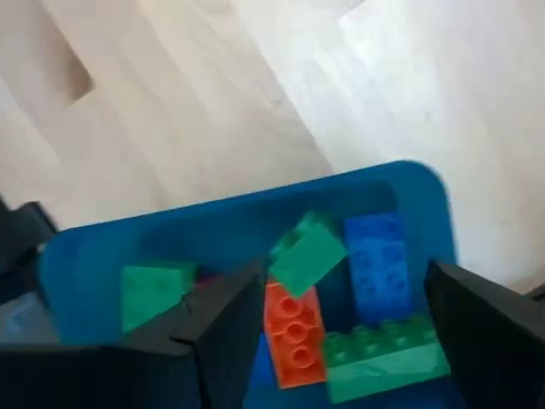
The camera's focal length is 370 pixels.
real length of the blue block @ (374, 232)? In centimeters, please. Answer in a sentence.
I make the blue block @ (374, 232) about 5.8 cm.
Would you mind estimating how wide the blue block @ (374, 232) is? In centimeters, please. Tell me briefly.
Approximately 3.1 cm.
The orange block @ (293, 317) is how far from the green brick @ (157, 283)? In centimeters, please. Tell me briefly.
Just about 7.6 cm.
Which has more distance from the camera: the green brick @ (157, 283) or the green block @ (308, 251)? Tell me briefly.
The green brick, I'd say.
